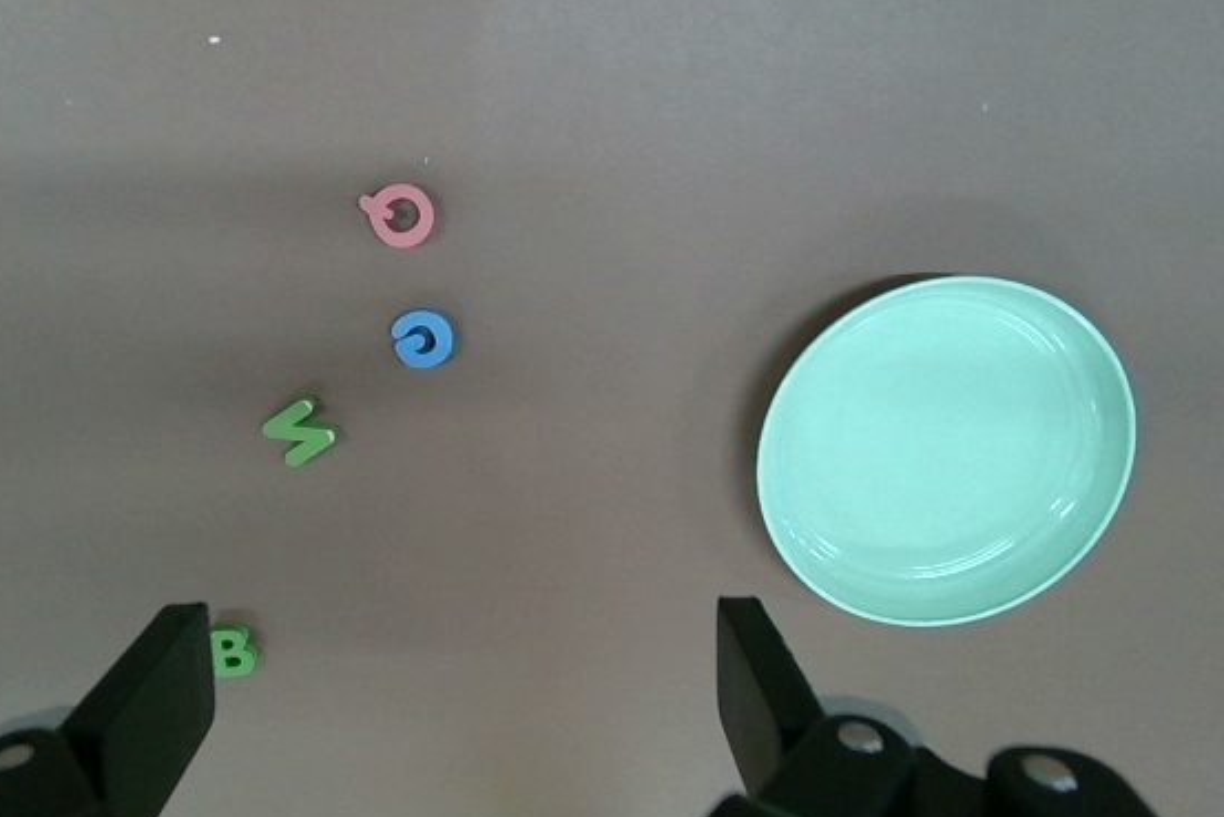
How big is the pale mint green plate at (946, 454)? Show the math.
Physical span ~ 19.4 cm
Edges: (760, 451), (1132, 451)
Span in the image = 1132 - 760 = 372 px
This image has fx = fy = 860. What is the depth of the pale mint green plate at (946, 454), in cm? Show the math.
Distance from the camera = focal length * physical span / span in the image = 860 * 19.4 / 372 = 44.8 cm
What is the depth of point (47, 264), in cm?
45.0
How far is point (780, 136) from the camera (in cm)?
43.2
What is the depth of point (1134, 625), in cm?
49.7
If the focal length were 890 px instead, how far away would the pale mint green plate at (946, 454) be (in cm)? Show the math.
Distance from the camera = focal length * physical span / span in the image = 890 * 19.4 / 372 = 46.4 cm
